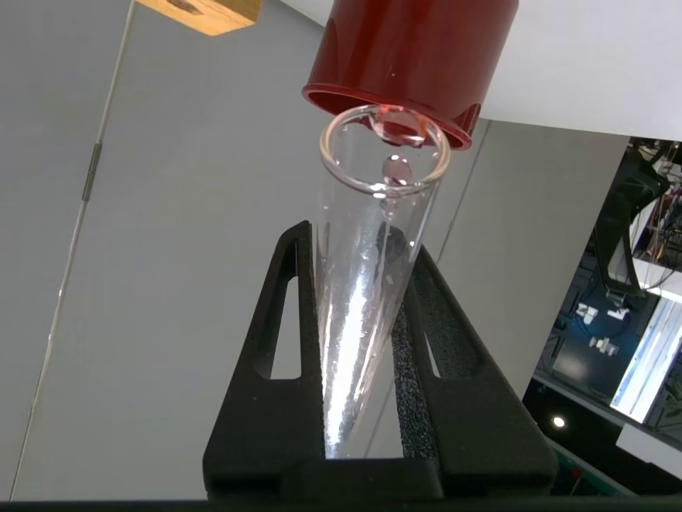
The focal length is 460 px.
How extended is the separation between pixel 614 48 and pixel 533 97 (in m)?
0.135

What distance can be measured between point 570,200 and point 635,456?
2.001 m

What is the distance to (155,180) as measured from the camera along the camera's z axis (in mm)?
359

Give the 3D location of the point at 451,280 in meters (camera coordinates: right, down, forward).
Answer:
(0.149, 0.033, 0.634)

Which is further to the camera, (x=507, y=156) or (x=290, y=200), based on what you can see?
(x=507, y=156)

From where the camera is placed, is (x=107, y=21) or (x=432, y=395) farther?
(x=107, y=21)

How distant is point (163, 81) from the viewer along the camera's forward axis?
1.107 feet

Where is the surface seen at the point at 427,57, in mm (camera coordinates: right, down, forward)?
(33, -76, 178)

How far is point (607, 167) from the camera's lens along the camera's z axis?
0.808 meters

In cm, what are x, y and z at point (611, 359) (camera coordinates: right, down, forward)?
(129.7, 49.8, 228.6)

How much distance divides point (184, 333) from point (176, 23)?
262 mm

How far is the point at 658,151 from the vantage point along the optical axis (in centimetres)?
214.5

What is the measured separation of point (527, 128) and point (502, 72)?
290 mm

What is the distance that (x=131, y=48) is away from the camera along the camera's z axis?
316 mm

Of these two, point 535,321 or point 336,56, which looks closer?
point 336,56

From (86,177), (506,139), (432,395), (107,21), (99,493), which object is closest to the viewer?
(432,395)

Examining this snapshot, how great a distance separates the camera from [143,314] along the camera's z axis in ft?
1.268

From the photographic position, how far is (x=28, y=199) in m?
0.305

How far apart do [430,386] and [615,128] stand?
43.4 centimetres

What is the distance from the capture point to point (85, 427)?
0.386m

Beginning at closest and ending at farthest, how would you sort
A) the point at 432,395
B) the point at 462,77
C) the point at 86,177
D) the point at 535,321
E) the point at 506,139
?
the point at 432,395 → the point at 462,77 → the point at 86,177 → the point at 506,139 → the point at 535,321

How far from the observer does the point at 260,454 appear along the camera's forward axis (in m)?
0.068
